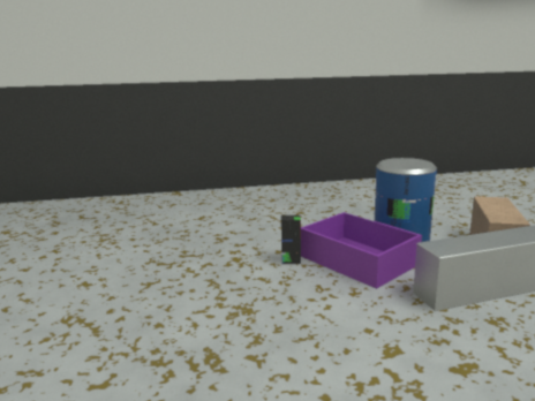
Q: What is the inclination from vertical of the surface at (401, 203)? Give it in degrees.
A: 0
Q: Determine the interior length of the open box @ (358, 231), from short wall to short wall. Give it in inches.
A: 4.5
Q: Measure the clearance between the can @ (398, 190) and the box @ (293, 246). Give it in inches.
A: 4.2
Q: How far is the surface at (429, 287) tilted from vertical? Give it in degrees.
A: 0
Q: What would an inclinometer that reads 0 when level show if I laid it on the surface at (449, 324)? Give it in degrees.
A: 0
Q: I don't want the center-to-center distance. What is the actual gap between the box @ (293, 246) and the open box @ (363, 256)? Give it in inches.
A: 0.2
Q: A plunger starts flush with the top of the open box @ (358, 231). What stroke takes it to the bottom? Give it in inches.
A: 1.4
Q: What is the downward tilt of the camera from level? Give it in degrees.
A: 18
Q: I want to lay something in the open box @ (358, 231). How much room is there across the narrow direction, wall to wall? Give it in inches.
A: 3.1
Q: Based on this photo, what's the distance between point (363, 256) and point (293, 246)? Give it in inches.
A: 3.6
